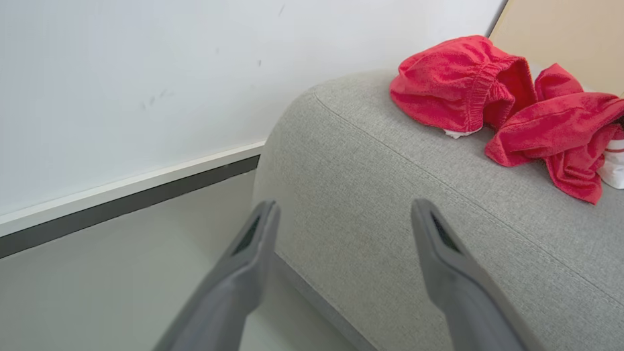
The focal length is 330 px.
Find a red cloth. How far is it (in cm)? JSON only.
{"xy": [463, 84], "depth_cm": 31.5}
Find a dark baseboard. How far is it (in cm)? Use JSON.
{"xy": [109, 212], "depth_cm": 52.9}
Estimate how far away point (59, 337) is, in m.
0.38
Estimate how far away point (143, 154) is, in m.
0.53
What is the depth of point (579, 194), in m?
0.31
